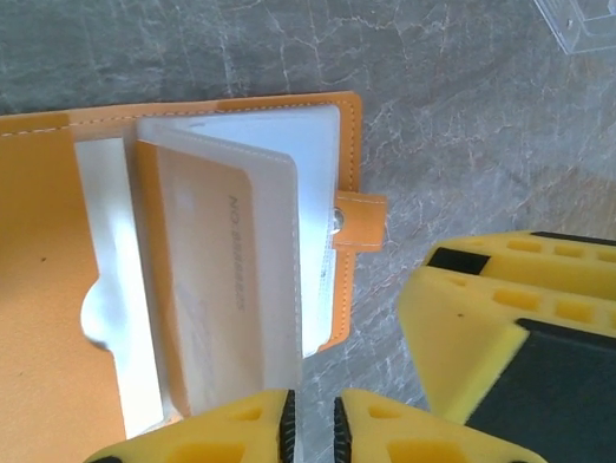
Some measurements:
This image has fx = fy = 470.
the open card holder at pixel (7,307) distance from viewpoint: 105 mm
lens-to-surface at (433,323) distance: 117 mm
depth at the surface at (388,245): 214 mm
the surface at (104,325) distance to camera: 123 mm
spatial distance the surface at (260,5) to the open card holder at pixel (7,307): 106 mm
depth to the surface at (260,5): 139 mm
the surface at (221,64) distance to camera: 136 mm
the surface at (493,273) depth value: 139 mm
